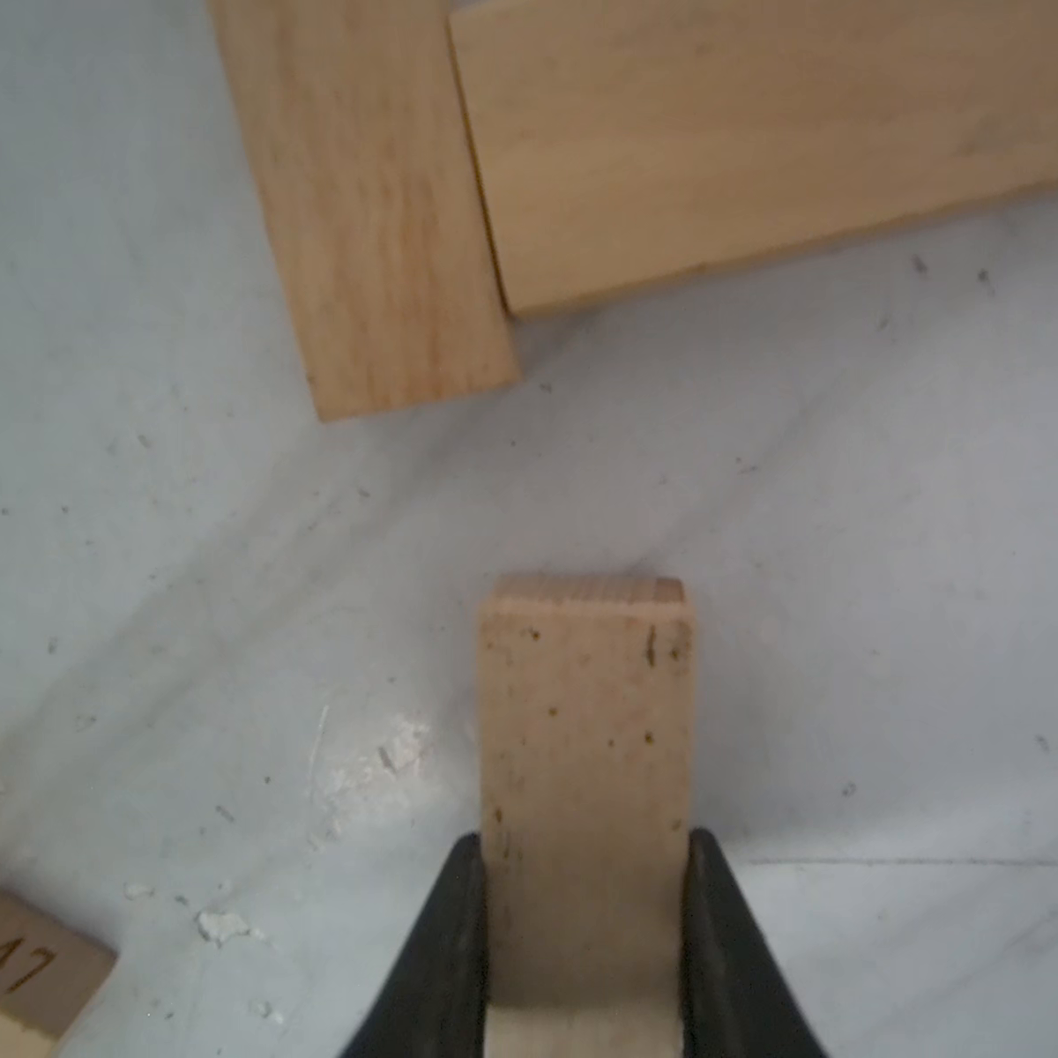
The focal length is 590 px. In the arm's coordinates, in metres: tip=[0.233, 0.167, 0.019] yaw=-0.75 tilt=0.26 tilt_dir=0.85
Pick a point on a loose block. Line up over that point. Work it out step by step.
Loose block: at (13, 972)
Where the gripper would land: (590, 867)
Offset right in the picture ~ -0.092 m
Offset up in the picture ~ -0.016 m
Picture right, in the arm's axes = (cos(yaw), sin(yaw)) = (cos(-0.75), sin(-0.75)) = (0.732, -0.682)
Picture up, in the arm's axes = (-sin(yaw), cos(yaw)) = (0.682, 0.732)
Move = offset right * picture right + offset up * picture up = -0.092 * (0.732, -0.682) + (-0.016) * (0.682, 0.732) = (-0.078, 0.051) m
New position = tip + move = (0.233, 0.167) + (-0.078, 0.051) = (0.155, 0.218) m
Length of the move = sqrt((-0.078)**2 + 0.051**2) = 0.093 m
Lined up before the move (within 0.02 m)? 0.093 >= 0.02, so no
